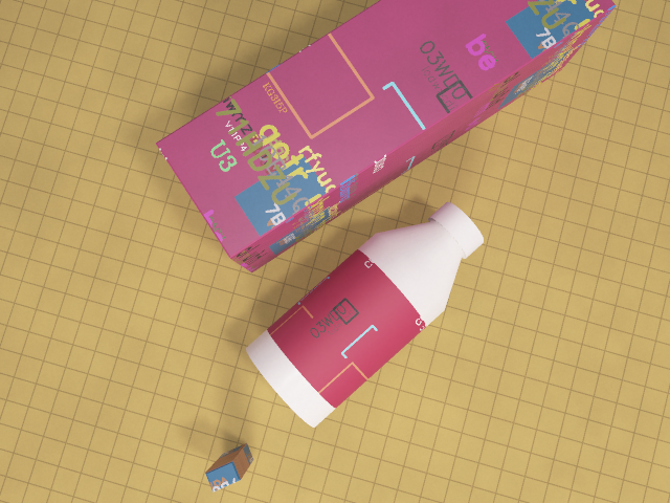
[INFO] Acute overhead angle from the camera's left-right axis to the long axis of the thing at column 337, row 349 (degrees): 42
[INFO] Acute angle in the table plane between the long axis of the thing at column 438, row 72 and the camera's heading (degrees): 59
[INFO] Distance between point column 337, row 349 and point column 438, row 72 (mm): 143
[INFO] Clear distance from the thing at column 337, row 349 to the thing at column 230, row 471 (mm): 38
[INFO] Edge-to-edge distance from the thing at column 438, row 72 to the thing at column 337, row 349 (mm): 23
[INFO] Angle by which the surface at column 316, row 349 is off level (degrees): 4
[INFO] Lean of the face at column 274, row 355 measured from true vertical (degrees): 60
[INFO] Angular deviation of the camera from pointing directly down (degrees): 6
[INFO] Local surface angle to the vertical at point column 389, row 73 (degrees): 90
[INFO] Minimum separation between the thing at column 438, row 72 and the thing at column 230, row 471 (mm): 97
